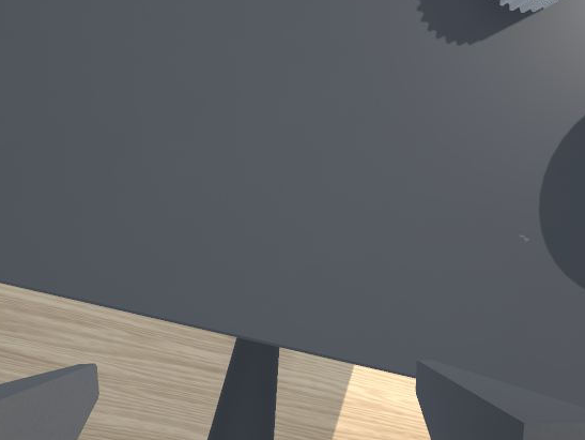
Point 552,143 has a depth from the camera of 14.3 centimeters.
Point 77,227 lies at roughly 14.8 centimeters from the camera.
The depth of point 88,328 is 89.8 centimeters.
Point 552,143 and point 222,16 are 11.4 centimeters apart.
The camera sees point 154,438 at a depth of 94.1 centimeters.
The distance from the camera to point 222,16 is 13.7 centimeters.
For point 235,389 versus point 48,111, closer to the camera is point 48,111.
